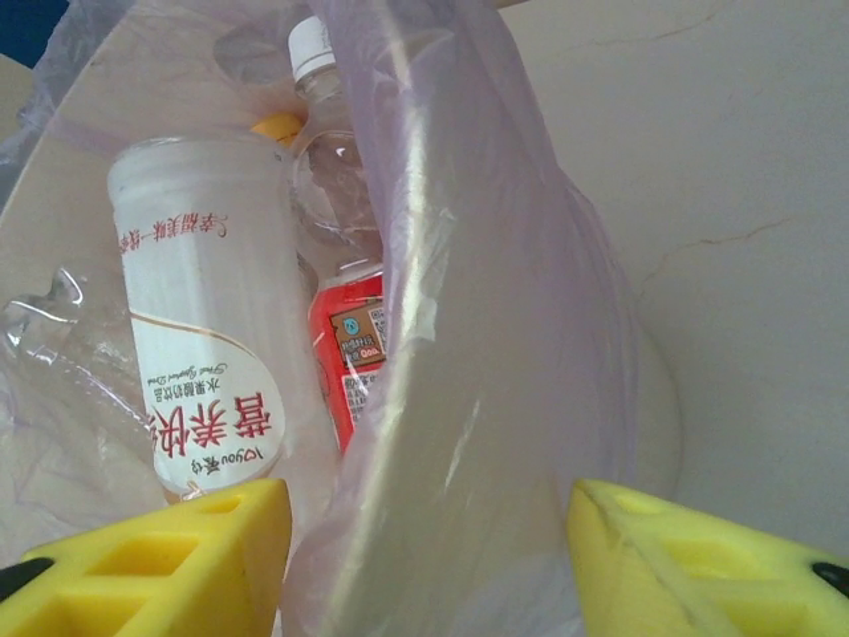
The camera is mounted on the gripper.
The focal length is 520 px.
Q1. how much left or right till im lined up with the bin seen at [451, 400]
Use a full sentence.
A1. Seen from the wrist camera, the bin seen at [451, 400] is offset from the fingertips by 3 millimeters right.

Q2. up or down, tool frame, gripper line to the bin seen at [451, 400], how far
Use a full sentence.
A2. In the tool frame, the up-or-down offset from the tool line to the bin seen at [451, 400] is 29 millimeters up.

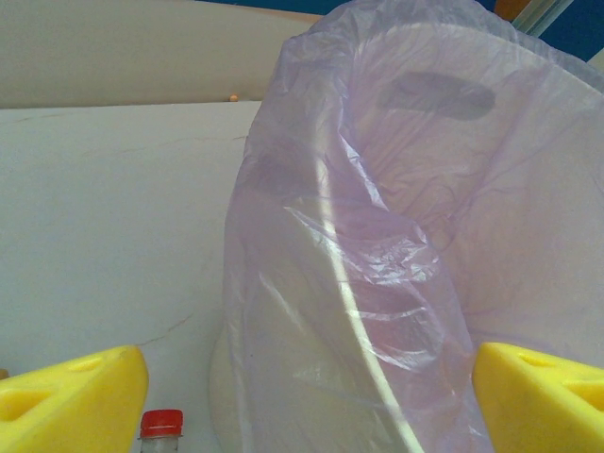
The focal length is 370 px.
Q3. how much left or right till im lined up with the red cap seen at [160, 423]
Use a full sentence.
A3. Seen from the wrist camera, the red cap seen at [160, 423] is offset from the fingertips by 108 millimeters left.

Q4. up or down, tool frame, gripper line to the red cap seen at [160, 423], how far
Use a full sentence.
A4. In the tool frame, the up-or-down offset from the tool line to the red cap seen at [160, 423] is 180 millimeters down.

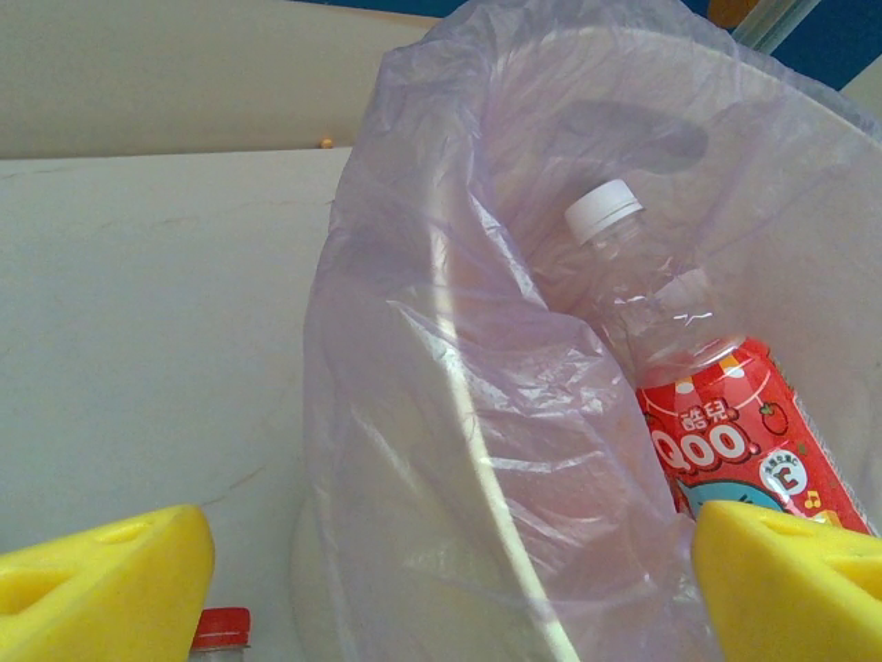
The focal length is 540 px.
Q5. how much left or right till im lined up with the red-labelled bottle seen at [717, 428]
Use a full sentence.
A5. Seen from the wrist camera, the red-labelled bottle seen at [717, 428] is offset from the fingertips by 104 millimeters right.

